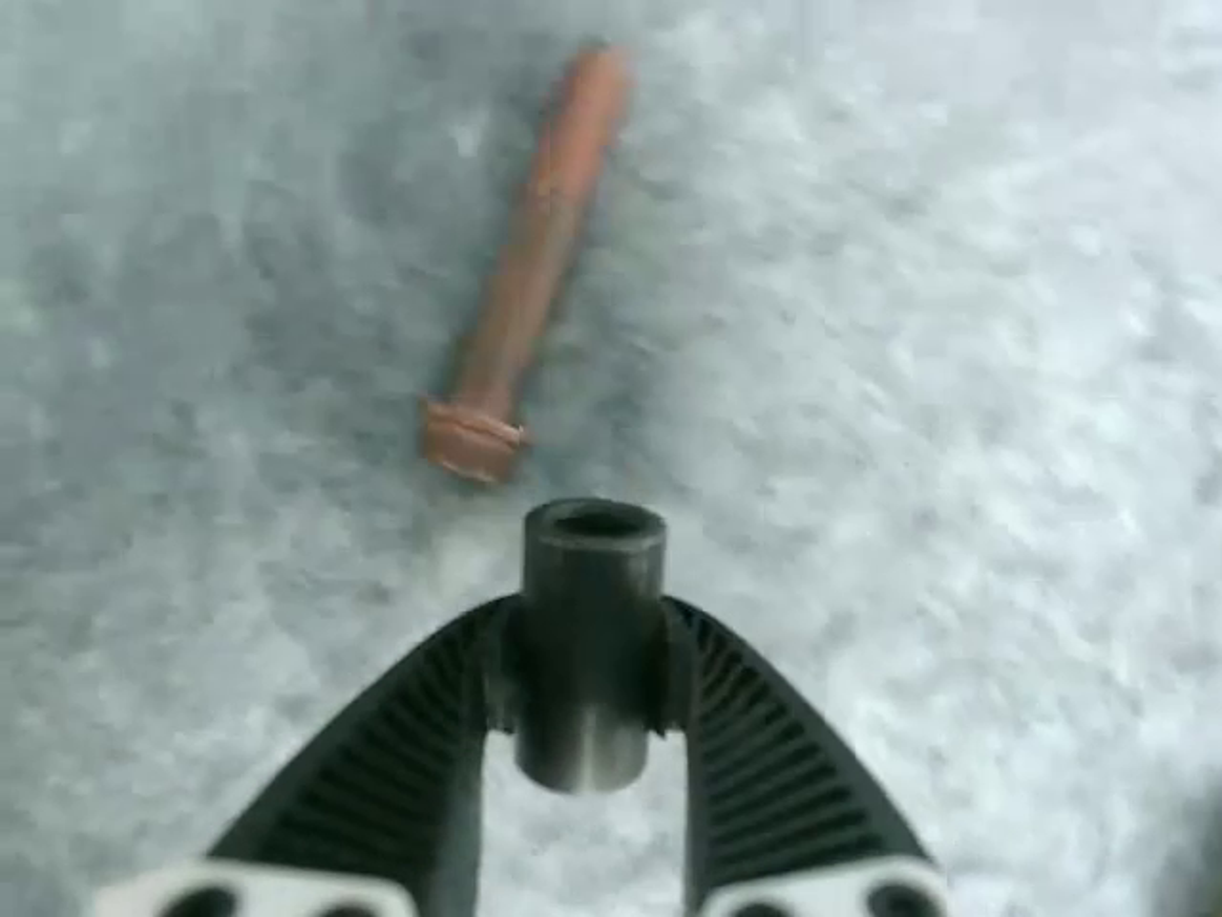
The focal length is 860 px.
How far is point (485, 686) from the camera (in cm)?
10.9
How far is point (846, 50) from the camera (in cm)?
15.3
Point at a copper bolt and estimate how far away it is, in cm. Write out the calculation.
Location: (526, 270)
Opposite edges: (461, 474), (591, 44)
Size in the image = √((591 − 461)² + (474 − 44)²) = 449 px
Real size ≈ 7.5 cm
Distance = focal length × real size / size in the image = 860 × 7.5 / 449 = 14.4 cm
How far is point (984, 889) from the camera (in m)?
0.16
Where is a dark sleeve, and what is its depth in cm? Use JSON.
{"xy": [590, 574], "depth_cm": 10.7}
